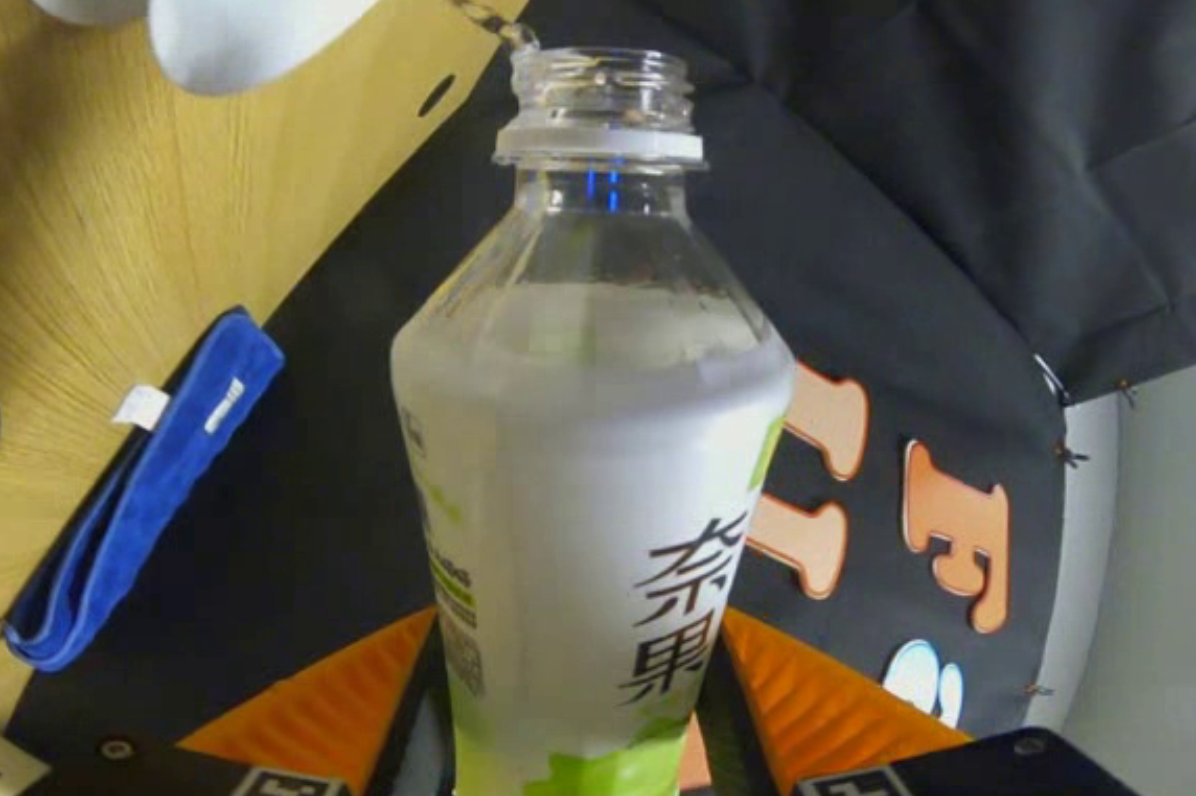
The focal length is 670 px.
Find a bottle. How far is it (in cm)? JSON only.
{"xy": [594, 366], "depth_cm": 7.5}
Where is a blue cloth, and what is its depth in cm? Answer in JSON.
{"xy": [84, 579], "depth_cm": 31.6}
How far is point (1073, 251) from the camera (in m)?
0.975
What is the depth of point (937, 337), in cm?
103.4
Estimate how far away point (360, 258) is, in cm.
65.4
